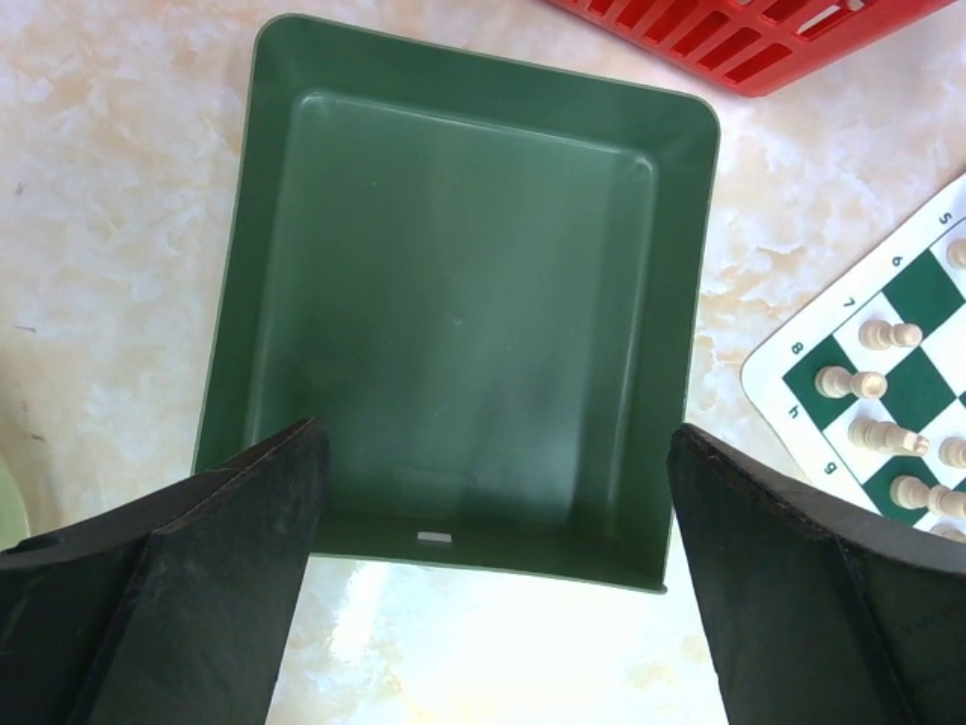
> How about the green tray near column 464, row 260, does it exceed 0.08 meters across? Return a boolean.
True
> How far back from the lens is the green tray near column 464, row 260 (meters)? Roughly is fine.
0.28 meters.
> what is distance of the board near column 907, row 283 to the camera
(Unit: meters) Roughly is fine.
0.31 meters.
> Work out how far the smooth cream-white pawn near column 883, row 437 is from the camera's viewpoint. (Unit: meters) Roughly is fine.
0.30 meters.
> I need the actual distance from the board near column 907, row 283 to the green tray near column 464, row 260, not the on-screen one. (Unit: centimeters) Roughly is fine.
24 centimeters.
